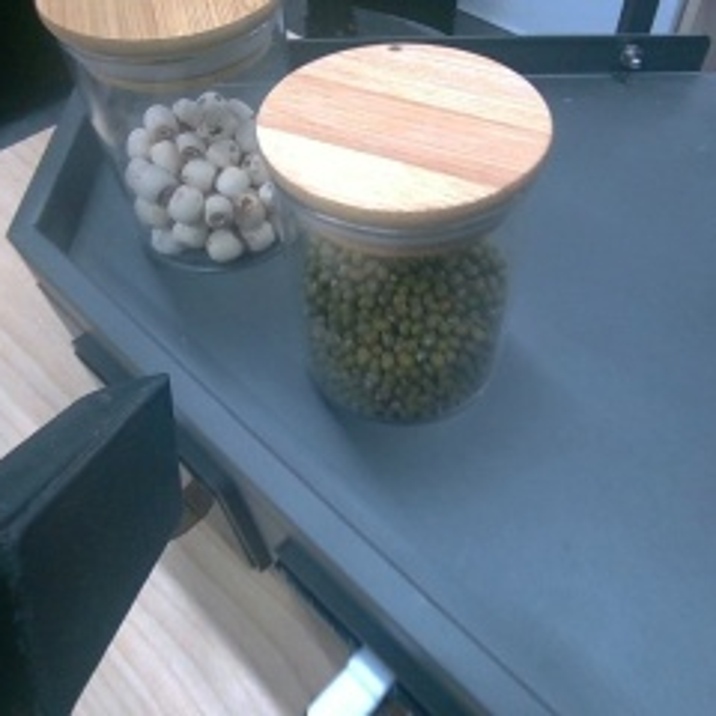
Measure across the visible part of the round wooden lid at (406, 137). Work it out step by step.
True size ≈ 6.6 cm
Edge pixels: (261, 137), (550, 137)
Size in pixels = 550 − 261 = 289 px
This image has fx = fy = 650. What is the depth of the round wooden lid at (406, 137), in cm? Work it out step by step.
Distance = focal length × true size ÷ size in pixels = 650 × 6.6 ÷ 289 = 14.8 cm
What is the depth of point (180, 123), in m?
0.19
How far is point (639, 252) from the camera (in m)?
0.24
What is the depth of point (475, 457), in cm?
19.2
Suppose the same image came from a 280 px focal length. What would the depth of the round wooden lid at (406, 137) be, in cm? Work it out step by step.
Distance = focal length × true size ÷ size in pixels = 280 × 6.6 ÷ 289 = 6.4 cm
